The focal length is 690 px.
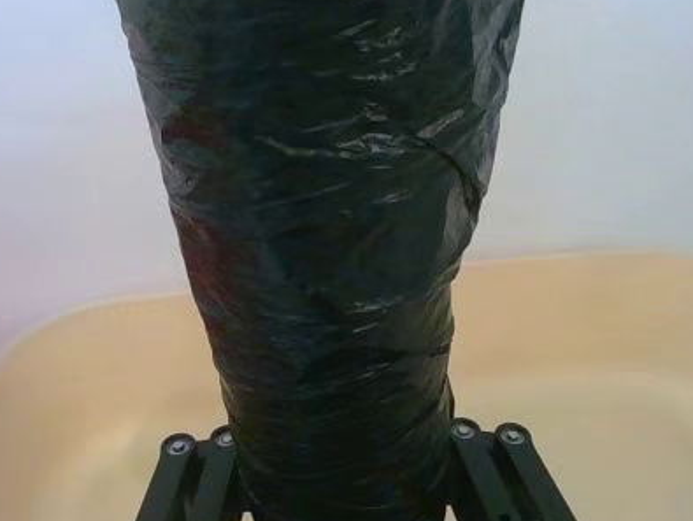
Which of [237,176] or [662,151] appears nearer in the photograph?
[237,176]

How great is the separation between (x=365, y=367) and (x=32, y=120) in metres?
0.276

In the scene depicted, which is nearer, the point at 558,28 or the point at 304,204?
the point at 304,204

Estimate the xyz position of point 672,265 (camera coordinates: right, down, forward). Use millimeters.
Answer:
(159, 2, 344)

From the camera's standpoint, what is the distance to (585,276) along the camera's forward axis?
0.364 meters

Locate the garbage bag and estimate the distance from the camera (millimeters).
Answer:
[321, 162], 83 millimeters

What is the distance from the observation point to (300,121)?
8.0 centimetres

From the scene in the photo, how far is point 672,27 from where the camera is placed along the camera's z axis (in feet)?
1.061

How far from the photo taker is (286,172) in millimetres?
84

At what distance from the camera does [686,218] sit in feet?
1.271

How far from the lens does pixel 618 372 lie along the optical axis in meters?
0.386

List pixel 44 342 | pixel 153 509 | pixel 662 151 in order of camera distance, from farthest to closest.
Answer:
pixel 662 151 > pixel 44 342 > pixel 153 509

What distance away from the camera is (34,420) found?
1.014 feet

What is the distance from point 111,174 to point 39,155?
35mm

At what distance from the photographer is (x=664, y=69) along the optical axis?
1.098ft

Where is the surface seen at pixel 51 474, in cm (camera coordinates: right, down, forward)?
(-13.8, 10.0, 31.9)

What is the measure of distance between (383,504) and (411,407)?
0.020 meters

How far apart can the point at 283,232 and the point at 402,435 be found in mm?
46
